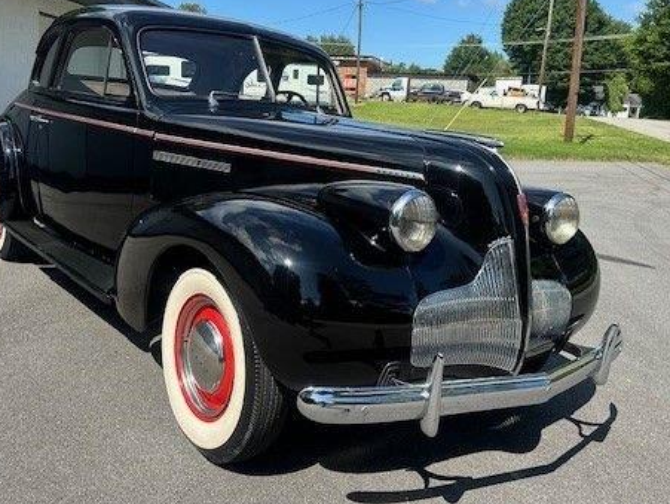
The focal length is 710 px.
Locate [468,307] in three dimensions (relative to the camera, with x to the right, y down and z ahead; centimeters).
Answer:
(48, 19, 256)

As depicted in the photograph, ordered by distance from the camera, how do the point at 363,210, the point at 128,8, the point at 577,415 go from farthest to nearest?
the point at 128,8
the point at 577,415
the point at 363,210

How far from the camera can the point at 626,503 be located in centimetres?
265

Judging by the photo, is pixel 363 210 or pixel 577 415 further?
pixel 577 415

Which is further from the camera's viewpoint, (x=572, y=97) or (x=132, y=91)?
(x=572, y=97)

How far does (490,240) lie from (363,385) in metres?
0.76

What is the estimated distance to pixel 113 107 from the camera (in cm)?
373

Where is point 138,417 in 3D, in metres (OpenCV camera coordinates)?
(-0.83, 0.70, 3.02)

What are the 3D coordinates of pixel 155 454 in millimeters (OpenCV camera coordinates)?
(-690, 773, 2742)

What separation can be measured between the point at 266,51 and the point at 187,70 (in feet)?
1.69

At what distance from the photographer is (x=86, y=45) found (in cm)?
423

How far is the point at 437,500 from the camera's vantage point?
259 cm

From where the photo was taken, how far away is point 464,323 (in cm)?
255

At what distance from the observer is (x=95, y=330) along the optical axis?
396 centimetres

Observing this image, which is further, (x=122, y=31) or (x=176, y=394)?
(x=122, y=31)

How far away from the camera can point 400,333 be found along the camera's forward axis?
2408 mm

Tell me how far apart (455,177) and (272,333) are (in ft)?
3.14

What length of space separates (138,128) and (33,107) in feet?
5.00

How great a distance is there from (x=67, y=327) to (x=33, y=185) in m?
1.14

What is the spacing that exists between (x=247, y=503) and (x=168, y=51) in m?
2.38

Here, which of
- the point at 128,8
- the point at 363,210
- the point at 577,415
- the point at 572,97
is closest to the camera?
the point at 363,210

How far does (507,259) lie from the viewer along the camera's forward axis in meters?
2.70

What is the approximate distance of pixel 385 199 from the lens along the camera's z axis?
98.8 inches
